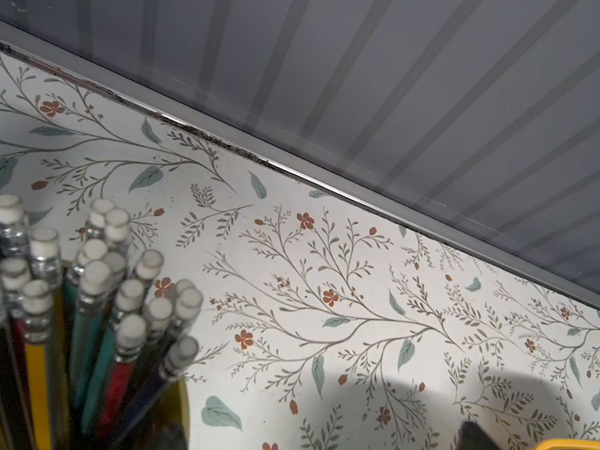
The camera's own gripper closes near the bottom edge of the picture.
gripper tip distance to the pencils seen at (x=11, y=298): 94 mm.
